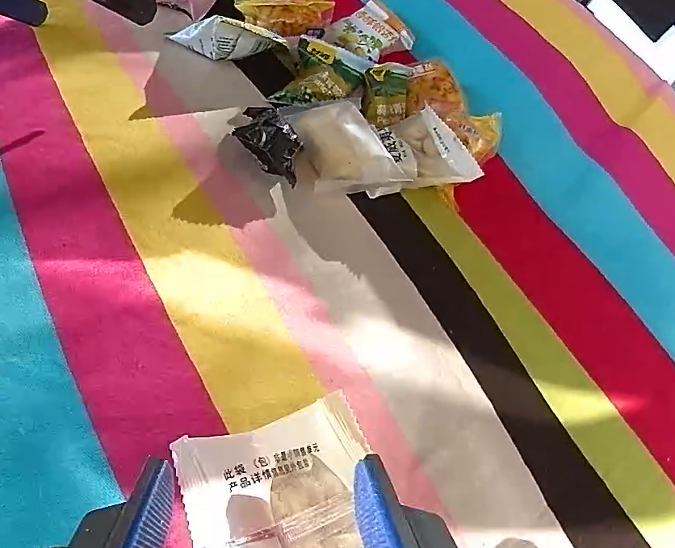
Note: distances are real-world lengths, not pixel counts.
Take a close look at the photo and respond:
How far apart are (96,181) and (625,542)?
1.058ft

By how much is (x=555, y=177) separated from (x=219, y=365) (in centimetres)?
28.7

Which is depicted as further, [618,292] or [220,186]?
[618,292]

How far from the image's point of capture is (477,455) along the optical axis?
0.208 meters

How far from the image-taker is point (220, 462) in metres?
0.132

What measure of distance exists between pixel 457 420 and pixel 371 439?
5.1 cm

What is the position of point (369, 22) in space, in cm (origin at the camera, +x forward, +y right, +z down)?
(36.8, 3.2, -20.5)

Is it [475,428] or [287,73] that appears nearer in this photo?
[475,428]

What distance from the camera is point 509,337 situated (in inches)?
10.68

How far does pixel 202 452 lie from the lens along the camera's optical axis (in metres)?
0.133

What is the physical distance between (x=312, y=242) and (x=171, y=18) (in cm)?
24.1

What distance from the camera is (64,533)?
11.5 cm

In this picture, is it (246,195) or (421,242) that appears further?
(421,242)

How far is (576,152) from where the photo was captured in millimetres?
343

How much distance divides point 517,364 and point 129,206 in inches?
8.43

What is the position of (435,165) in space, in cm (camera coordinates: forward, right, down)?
(29.4, 6.0, -6.7)

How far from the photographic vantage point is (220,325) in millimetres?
188

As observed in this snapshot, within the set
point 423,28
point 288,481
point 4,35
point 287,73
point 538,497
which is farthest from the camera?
point 423,28

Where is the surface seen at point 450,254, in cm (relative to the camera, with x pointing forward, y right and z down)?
(29.4, 6.8, -1.3)

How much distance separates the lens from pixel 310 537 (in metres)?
0.125

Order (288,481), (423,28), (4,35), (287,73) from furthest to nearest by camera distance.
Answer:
1. (423,28)
2. (287,73)
3. (4,35)
4. (288,481)

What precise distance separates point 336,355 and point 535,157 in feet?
0.800

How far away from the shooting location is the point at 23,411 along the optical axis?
0.131 metres
